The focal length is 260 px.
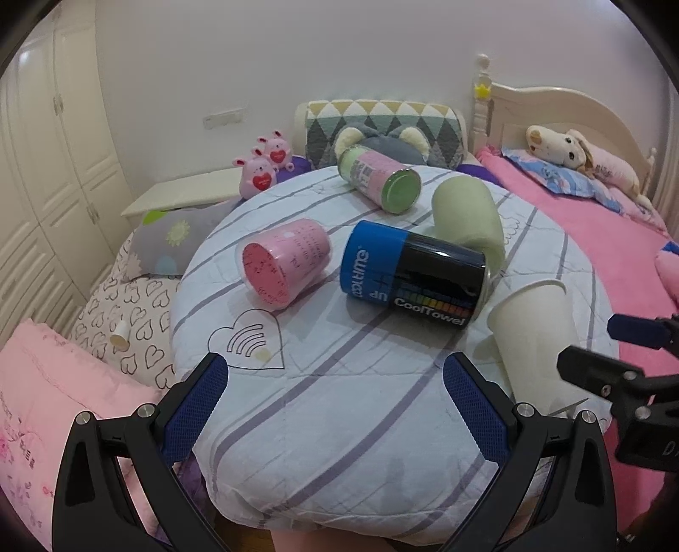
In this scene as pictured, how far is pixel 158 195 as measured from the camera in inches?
46.46

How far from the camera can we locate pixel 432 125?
876 mm

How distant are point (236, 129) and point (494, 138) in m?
1.30

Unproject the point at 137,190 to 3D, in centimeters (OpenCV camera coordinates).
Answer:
(-140.5, -63.8, 140.2)

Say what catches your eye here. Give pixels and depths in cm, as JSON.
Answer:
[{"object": "cup", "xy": [534, 339], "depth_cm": 12.7}, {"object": "green-lidded tin", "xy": [382, 178], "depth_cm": 29.9}, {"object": "pink tub", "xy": [284, 263], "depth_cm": 18.7}]

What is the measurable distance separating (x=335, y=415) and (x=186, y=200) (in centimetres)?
122.6

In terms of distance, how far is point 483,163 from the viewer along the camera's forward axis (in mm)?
950

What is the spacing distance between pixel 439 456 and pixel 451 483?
21mm

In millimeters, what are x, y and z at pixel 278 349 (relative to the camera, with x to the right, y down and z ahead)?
(-42, 53, 190)

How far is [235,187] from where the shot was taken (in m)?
1.07

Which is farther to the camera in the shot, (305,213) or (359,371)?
(305,213)

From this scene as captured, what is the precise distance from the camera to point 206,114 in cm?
106.6

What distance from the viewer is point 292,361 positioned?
18.3 centimetres

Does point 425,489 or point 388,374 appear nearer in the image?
point 425,489

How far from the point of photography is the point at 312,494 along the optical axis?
0.12 m

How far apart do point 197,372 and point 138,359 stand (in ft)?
2.74

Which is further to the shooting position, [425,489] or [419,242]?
[419,242]

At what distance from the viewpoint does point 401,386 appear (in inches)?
6.41
